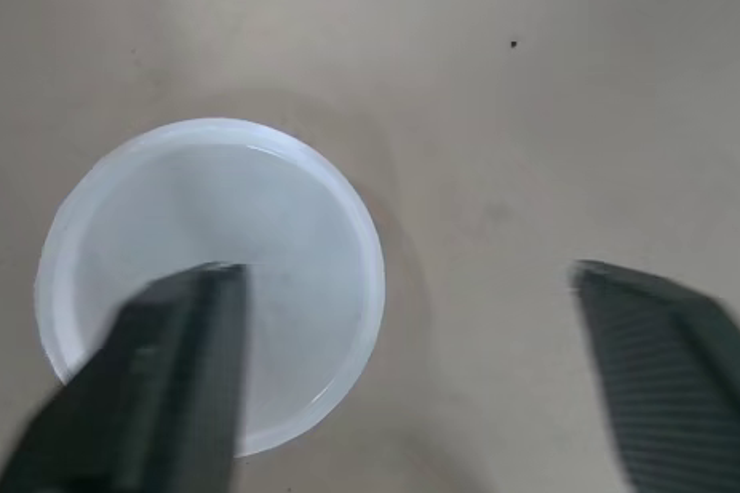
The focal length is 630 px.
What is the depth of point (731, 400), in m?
0.07
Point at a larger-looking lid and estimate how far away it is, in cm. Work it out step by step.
Pixel: (286, 223)
Edge pixels: (60, 208), (374, 342)
Apparent size = sqrt((374 - 60)^2 + (342 - 208)^2) = 341 px
Physical size: about 6.6 cm
Distance from the camera = focal length * physical size / apparent size = 630 * 6.6 / 341 = 12.2 cm
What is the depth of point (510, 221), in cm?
12.7
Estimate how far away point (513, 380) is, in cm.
12.2
